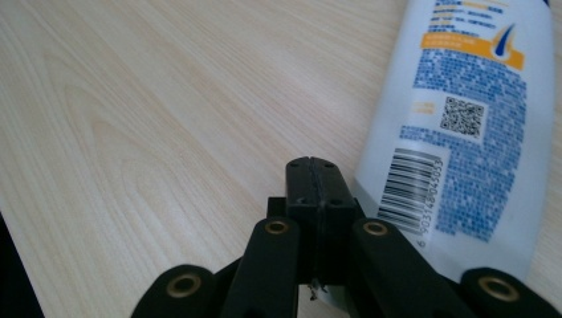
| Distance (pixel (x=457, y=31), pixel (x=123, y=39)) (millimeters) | 196 |
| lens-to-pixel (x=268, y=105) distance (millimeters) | 152 |
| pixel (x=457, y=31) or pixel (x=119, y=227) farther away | pixel (x=119, y=227) |
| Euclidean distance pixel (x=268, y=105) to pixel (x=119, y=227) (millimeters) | 97 |
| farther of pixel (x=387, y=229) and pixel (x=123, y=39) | pixel (x=123, y=39) |
